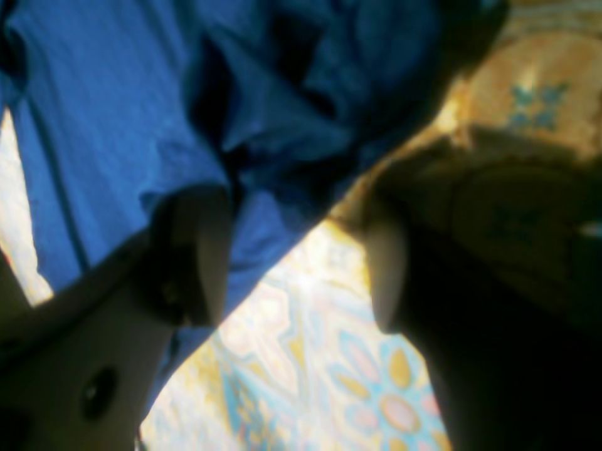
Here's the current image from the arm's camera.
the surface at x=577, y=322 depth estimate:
88 millimetres.
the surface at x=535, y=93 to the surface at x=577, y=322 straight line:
58 millimetres.
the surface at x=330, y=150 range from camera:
100 millimetres.
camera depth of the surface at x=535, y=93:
79 millimetres.
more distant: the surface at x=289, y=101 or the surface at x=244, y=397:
The surface at x=244, y=397.
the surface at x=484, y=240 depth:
96 millimetres.
